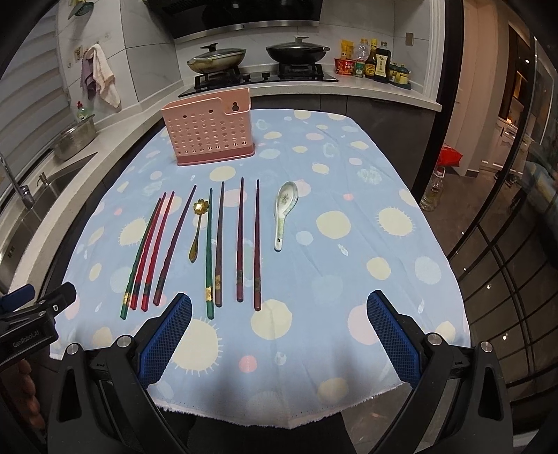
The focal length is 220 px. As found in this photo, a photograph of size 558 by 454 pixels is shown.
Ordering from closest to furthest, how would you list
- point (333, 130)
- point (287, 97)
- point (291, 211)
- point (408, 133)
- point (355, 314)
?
1. point (355, 314)
2. point (291, 211)
3. point (333, 130)
4. point (287, 97)
5. point (408, 133)

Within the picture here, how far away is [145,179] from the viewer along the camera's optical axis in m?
0.420

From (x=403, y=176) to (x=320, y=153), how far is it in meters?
0.925

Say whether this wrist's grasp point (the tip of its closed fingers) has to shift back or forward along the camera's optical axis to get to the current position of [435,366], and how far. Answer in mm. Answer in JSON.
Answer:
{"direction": "back", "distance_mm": 80}

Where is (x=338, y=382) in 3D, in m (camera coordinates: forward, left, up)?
(0.175, -0.058, -0.149)

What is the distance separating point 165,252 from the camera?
0.290 m

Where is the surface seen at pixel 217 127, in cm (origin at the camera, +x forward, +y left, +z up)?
(38.9, 12.9, 21.7)

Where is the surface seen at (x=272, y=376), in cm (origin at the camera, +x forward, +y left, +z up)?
(18.4, 0.7, -14.2)

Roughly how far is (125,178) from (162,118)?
47.9 cm

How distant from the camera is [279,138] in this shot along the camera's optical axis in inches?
19.87

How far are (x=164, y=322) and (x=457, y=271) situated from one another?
1467mm

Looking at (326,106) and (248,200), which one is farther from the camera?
(326,106)

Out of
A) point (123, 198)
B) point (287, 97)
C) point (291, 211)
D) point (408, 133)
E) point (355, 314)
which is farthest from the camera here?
point (408, 133)

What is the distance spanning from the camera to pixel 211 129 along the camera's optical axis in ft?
1.280

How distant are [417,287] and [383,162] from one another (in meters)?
0.303

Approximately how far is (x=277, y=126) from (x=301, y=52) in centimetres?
60.2

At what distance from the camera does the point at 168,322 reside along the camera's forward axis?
0.271ft

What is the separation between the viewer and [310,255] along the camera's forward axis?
0.279 metres

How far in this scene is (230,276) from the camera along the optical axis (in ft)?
0.864

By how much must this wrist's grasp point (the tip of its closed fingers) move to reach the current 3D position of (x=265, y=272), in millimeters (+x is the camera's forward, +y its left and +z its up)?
(137, 20, -10)

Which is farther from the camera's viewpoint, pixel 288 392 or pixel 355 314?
pixel 355 314

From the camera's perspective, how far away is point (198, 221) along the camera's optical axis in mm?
329

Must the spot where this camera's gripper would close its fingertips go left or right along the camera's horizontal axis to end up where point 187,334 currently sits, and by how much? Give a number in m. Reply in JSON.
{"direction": "left", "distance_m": 0.107}

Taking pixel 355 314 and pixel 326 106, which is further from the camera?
pixel 326 106

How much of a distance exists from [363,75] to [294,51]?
0.501m

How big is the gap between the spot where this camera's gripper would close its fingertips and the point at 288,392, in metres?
0.126

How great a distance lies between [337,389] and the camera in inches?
6.73
